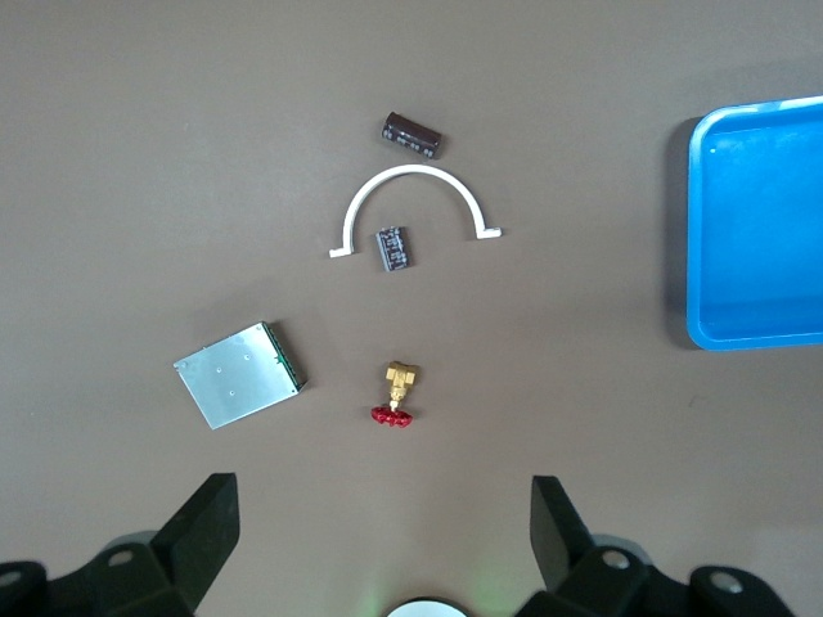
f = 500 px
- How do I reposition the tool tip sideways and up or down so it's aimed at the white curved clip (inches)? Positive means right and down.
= [3.4, -4.7]
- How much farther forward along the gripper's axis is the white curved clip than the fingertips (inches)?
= 16.1
